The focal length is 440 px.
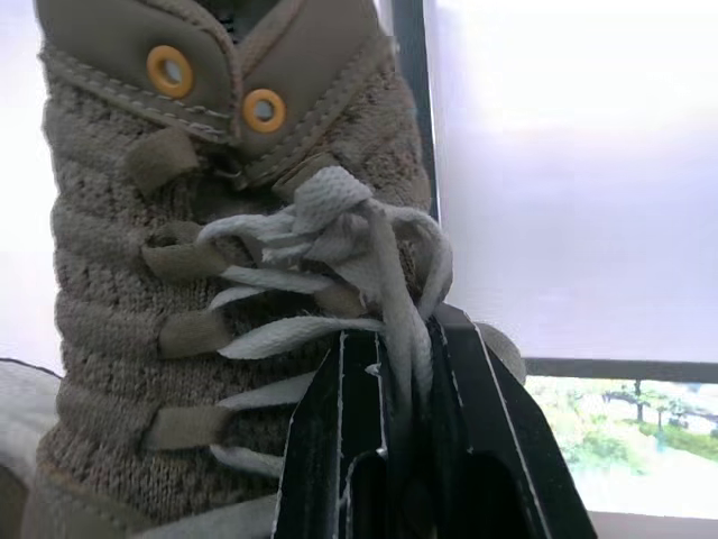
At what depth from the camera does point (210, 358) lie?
94 millimetres

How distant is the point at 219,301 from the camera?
0.298 feet

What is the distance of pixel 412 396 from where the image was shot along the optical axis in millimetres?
76

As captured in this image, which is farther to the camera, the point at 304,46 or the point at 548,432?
the point at 304,46

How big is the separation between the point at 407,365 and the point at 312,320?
2.2 centimetres

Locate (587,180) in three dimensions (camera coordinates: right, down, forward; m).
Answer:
(0.348, -0.138, 0.666)

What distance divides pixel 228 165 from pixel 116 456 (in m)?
0.066

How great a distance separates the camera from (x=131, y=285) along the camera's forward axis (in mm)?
93

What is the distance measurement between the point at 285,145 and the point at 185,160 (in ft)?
0.067

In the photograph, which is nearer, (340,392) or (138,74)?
(340,392)

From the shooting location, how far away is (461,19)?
0.685 m

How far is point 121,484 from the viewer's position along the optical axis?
0.299 ft

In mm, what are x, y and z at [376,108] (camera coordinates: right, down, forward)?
(4, -36, 99)

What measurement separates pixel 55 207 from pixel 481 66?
2.345 feet

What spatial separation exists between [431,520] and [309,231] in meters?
0.053

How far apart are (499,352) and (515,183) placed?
0.666 metres

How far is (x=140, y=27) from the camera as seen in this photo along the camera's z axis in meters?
0.089

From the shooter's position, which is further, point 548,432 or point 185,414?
point 185,414

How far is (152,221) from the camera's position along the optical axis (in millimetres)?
93

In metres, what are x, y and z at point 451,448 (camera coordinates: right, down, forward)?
(0.014, 0.026, 0.064)

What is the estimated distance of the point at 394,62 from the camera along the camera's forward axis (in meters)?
0.103
